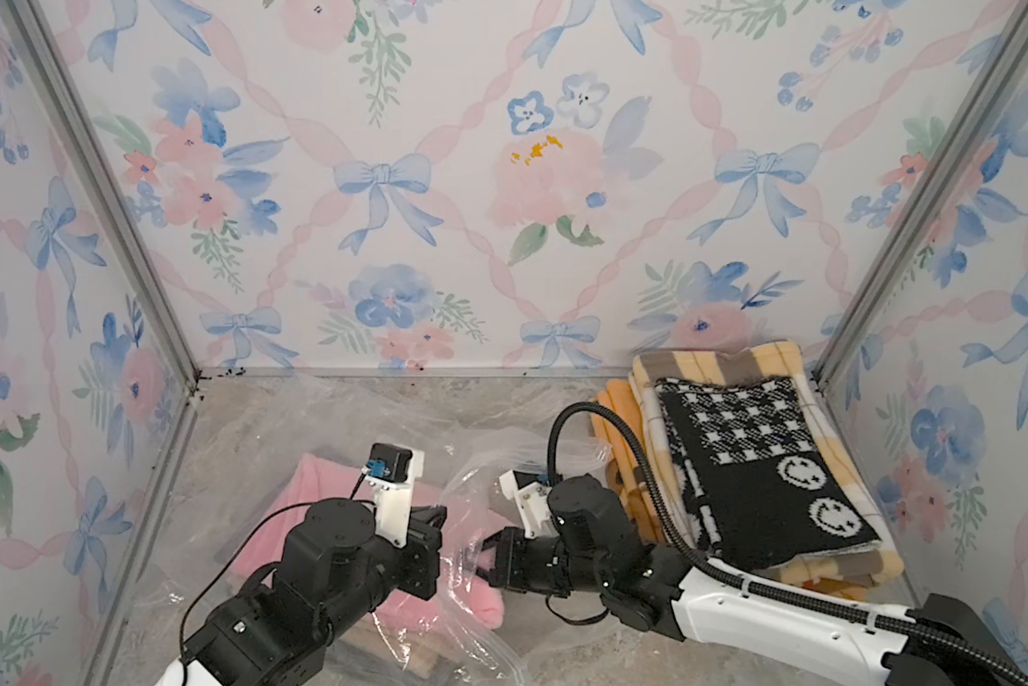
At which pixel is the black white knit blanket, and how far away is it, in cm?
(699, 414), 100.9 cm
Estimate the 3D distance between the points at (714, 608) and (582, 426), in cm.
61.9
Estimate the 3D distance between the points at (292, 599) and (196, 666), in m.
0.082
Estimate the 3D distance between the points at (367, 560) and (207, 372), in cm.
86.9
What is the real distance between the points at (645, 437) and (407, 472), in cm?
55.9
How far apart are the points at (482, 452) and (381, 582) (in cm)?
20.7
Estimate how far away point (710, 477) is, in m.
0.939
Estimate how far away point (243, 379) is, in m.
1.240
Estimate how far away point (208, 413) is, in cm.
118.2
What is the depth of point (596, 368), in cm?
127.8
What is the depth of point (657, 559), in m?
0.638
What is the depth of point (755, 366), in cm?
110.7
